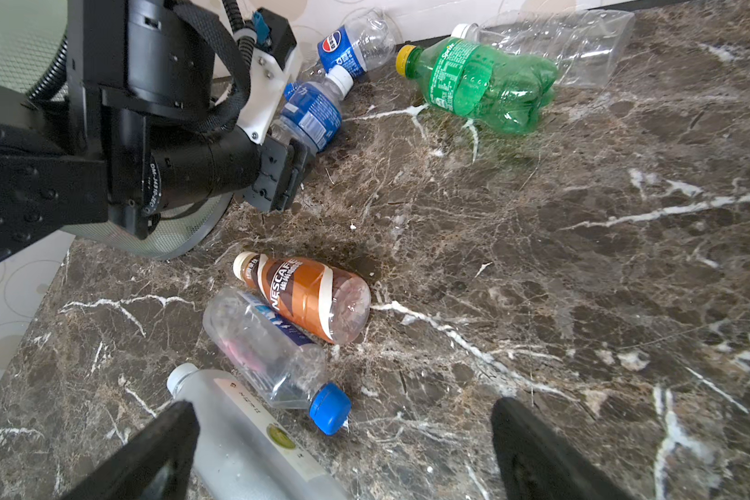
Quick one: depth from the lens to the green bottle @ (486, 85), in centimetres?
The z-distance from the camera to the green bottle @ (486, 85) is 27.3 cm.
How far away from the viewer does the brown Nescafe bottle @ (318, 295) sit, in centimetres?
The brown Nescafe bottle @ (318, 295) appears at a camera distance of 24.8 cm.
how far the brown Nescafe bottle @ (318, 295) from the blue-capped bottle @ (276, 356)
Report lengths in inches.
Between the brown Nescafe bottle @ (318, 295) and the blue-capped bottle @ (276, 356), the distance is 2.4 in.
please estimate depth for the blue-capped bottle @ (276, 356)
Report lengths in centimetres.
The distance from the camera to the blue-capped bottle @ (276, 356) is 25.5 cm.
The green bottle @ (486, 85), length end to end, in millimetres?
The estimate for the length of the green bottle @ (486, 85) is 158 mm.
